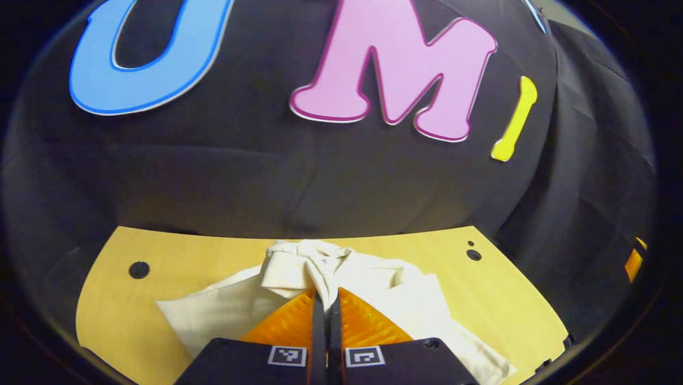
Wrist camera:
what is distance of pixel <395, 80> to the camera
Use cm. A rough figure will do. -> 29
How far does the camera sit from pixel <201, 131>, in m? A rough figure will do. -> 0.27
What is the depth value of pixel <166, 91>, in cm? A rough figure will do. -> 20
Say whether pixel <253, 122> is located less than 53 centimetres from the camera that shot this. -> Yes
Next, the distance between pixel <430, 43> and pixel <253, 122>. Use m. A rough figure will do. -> 0.31
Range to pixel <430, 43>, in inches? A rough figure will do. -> 10
